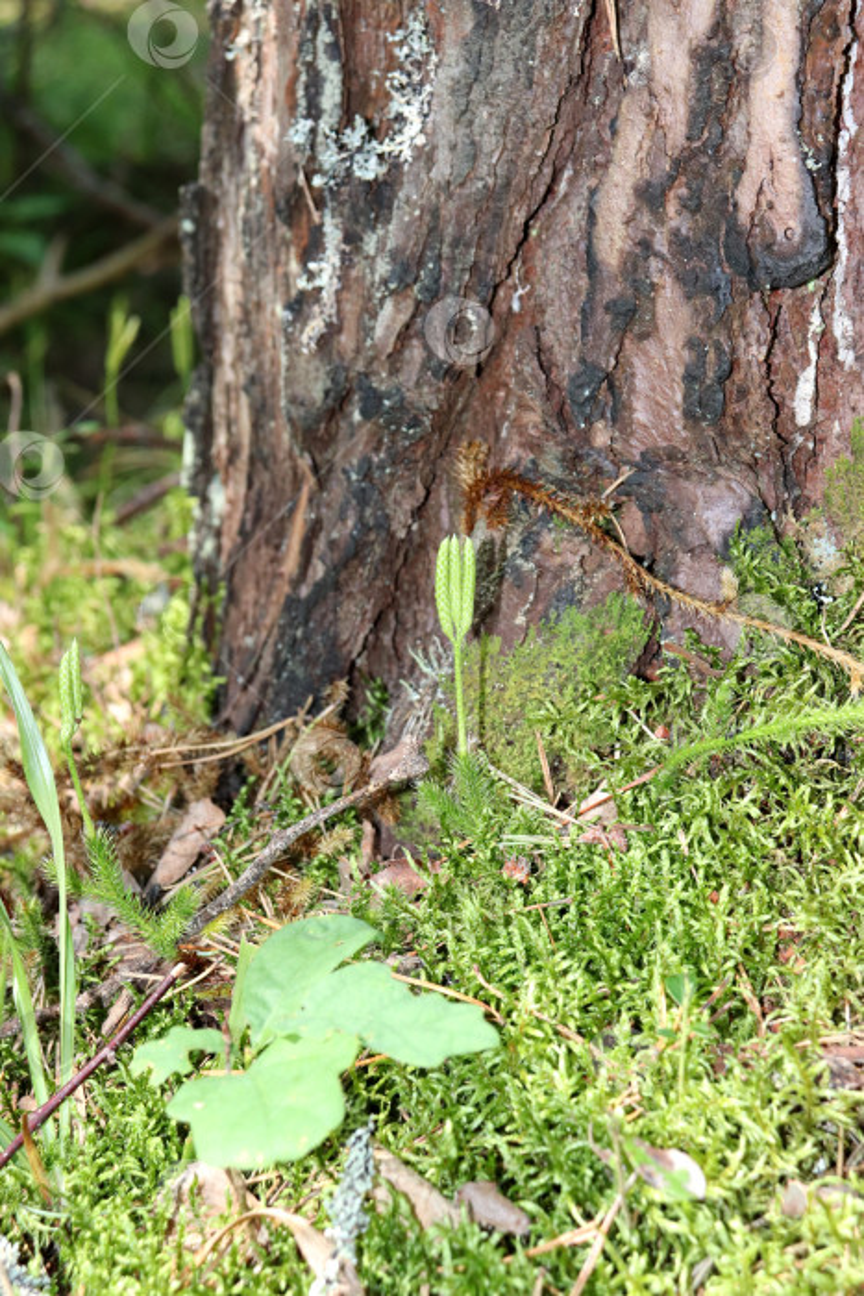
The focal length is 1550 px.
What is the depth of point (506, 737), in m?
0.539
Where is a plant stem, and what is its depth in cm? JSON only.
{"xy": [459, 698], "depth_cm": 50.2}
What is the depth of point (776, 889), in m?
0.482
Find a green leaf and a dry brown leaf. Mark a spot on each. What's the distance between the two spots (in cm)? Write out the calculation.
Green leaf: pixel (393, 1017), depth ≈ 42.9 cm
Dry brown leaf: pixel (304, 1243), depth ≈ 42.5 cm
Gap in the image plane ≈ 6.6 cm
Depth gap = 42.9 - 42.5 = 0.4 cm
Distance = √(gap in the image plane² + depth gap²) = √(6.6² + 0.4²) = 6.6 cm
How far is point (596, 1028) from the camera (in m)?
0.454
